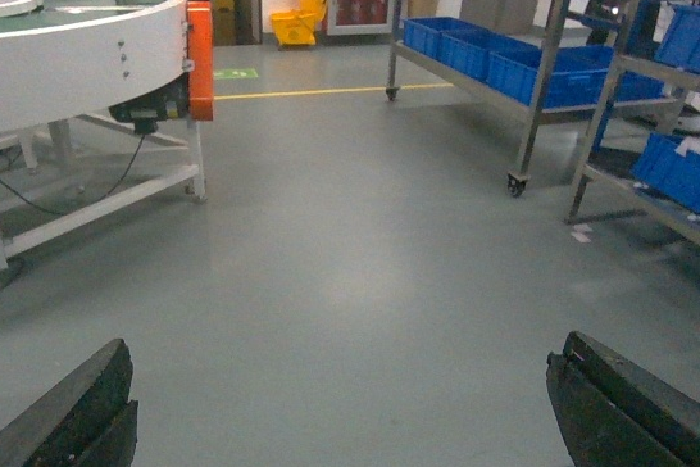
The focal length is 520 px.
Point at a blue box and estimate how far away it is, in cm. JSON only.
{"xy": [678, 51], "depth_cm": 164.4}
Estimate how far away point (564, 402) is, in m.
0.098
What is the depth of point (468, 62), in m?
2.634
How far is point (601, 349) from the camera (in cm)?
8.9
